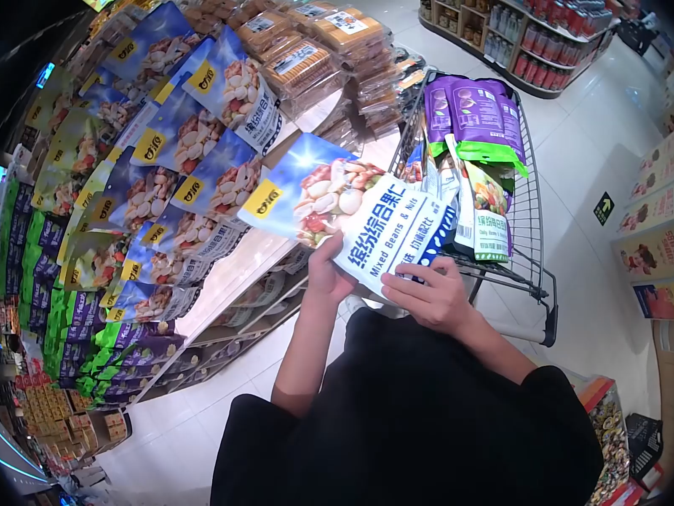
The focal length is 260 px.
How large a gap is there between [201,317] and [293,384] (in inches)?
22.38

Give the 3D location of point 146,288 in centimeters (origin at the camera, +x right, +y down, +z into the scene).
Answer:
(-52.1, 9.4, 56.3)

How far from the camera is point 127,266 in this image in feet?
1.684

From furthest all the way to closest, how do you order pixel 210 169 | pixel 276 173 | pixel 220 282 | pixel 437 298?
1. pixel 220 282
2. pixel 210 169
3. pixel 276 173
4. pixel 437 298

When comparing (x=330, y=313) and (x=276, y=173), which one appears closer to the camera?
(x=330, y=313)

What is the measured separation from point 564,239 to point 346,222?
5.057ft

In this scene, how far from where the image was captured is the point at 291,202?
412 millimetres

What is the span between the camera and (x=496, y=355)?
312mm

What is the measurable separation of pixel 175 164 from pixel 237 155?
0.491 feet

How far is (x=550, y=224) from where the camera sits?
1114 millimetres

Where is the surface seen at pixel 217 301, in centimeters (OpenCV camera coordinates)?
(-39.8, 16.0, 78.5)

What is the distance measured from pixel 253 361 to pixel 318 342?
1.381 metres

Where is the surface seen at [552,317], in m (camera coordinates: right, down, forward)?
(0.463, 0.136, 0.402)

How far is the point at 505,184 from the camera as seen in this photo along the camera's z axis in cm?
71.3

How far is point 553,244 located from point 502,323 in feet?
1.902

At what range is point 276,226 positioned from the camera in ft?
1.339

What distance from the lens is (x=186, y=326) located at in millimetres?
780

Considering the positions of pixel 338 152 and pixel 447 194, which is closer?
pixel 338 152

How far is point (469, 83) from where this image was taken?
23.81 inches

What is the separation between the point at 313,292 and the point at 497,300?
123.3 centimetres

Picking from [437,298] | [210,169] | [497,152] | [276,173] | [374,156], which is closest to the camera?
[437,298]

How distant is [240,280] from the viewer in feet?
2.558
